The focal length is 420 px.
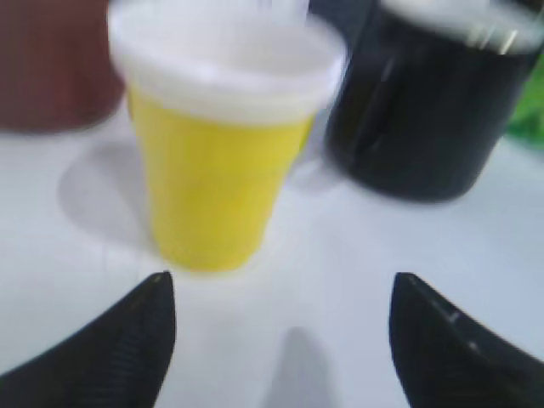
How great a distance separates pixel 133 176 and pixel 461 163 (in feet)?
0.536

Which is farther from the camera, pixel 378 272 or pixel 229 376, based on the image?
pixel 378 272

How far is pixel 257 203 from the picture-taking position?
0.149m

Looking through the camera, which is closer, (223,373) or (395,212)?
(223,373)

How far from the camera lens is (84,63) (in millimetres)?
199

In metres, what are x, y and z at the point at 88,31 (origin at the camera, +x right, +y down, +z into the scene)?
(-0.084, -0.072, 0.193)

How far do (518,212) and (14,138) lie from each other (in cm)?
27.7

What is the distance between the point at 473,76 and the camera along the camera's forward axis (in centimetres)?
18.1

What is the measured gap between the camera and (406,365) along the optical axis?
0.099 metres

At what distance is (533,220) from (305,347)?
16.8cm

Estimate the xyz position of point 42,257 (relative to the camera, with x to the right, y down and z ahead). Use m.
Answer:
(-0.087, 0.026, 0.161)

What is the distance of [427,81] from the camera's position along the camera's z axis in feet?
0.603

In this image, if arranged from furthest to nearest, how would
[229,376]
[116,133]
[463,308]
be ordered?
1. [116,133]
2. [463,308]
3. [229,376]

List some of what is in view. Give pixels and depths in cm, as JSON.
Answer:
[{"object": "black mug", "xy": [425, 111], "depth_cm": 19.1}, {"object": "yellow cup", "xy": [222, 178], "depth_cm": 13.2}]

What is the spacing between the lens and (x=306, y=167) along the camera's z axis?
242 millimetres

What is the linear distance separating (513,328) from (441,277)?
0.034 m

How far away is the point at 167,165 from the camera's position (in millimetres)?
133

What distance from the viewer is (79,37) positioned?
191 mm
